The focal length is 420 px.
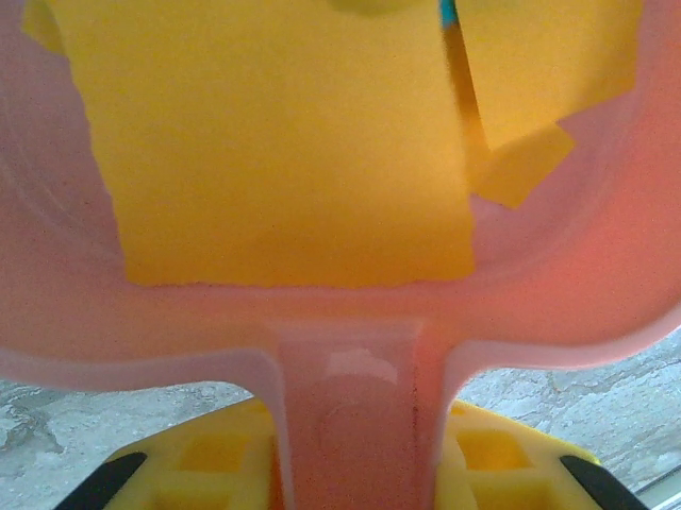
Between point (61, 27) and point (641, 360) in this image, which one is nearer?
point (61, 27)

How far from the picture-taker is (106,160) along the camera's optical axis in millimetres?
83

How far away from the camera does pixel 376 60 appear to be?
0.256ft

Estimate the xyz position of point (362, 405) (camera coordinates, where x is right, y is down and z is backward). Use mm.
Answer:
(3, 23, -65)

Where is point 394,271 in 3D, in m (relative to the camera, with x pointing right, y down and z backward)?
(0.010, 0.003, -0.090)

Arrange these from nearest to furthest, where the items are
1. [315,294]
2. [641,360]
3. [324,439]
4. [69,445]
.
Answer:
[324,439]
[315,294]
[69,445]
[641,360]

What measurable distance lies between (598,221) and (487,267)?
25 millimetres

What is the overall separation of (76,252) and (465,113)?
84 millimetres

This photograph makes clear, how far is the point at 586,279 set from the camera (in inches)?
3.20

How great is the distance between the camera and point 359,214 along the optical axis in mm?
88

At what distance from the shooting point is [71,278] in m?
0.076

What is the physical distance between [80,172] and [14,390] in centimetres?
7.1

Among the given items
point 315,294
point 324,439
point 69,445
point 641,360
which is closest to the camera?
point 324,439

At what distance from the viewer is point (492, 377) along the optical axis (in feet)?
0.510

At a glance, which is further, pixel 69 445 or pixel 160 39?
pixel 69 445

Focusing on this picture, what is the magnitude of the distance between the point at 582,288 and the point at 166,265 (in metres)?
0.083

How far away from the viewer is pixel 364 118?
3.22 inches

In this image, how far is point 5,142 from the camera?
7.9 cm

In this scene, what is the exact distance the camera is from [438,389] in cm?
6.3

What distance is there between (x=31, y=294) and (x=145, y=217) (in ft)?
0.083

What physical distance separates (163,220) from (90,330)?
29mm

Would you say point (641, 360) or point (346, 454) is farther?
point (641, 360)

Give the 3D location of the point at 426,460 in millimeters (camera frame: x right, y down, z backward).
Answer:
(13, 32, -65)
